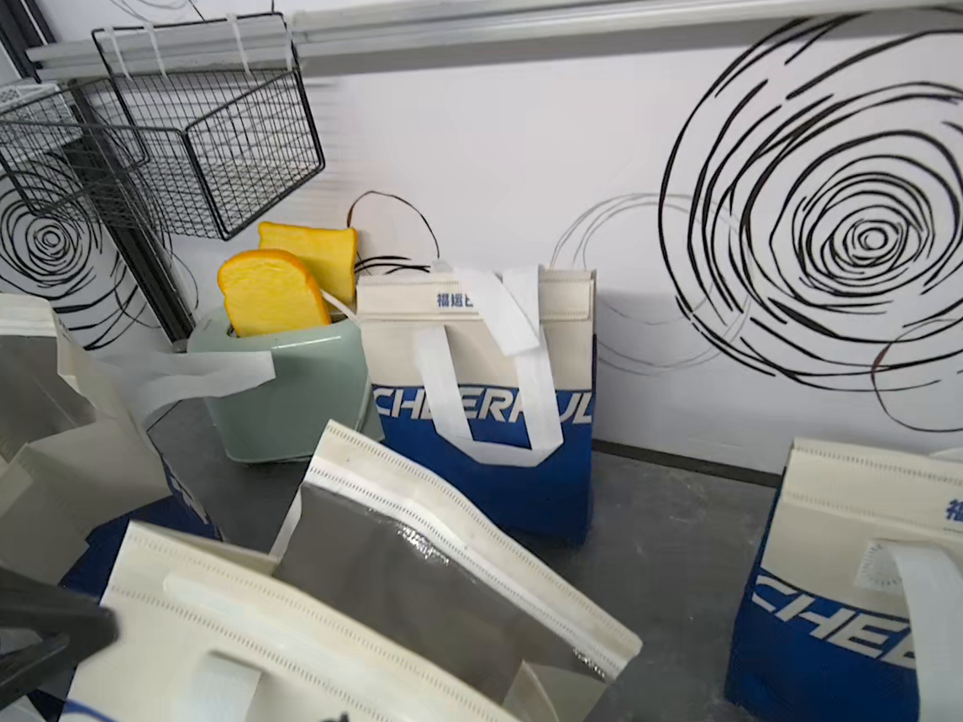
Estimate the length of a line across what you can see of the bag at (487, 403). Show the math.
Real size ≈ 19.1 cm
Opposite edges: (374, 402), (592, 404)
Size in pixels = √((592 − 374)² + (404 − 402)²) = 218 px
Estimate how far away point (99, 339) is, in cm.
80.3
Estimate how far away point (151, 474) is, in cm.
40.9
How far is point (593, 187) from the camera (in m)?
0.534
